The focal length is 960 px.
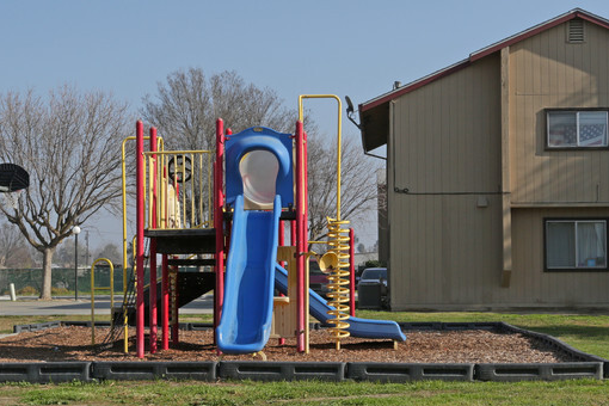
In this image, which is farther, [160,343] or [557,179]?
[557,179]

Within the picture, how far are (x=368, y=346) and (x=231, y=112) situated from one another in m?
33.9

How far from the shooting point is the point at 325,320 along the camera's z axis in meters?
13.9

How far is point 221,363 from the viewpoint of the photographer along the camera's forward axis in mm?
10409

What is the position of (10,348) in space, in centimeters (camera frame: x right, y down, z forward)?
(-449, 221, 1462)

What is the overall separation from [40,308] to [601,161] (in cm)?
1810

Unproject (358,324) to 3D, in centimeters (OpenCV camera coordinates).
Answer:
(78, 175, 1393)

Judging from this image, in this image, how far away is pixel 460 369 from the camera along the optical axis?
33.1 feet

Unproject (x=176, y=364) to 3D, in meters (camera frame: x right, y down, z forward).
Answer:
(-1.39, 1.75, 10.40)

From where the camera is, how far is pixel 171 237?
13545 mm

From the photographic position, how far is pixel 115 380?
406 inches

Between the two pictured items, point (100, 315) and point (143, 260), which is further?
point (100, 315)

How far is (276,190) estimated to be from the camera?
533 inches

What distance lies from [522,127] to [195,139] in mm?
24411

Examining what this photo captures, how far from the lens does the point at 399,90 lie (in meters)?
25.4

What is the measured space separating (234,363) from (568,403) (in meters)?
3.63

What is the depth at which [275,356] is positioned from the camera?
1273cm

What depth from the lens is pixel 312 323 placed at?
752 inches

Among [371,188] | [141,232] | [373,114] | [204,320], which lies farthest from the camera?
[371,188]

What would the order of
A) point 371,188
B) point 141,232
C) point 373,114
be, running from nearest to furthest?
1. point 141,232
2. point 373,114
3. point 371,188

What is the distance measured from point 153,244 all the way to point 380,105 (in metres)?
13.7

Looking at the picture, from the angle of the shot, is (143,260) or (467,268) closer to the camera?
(143,260)

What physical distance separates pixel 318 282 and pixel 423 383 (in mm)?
27602
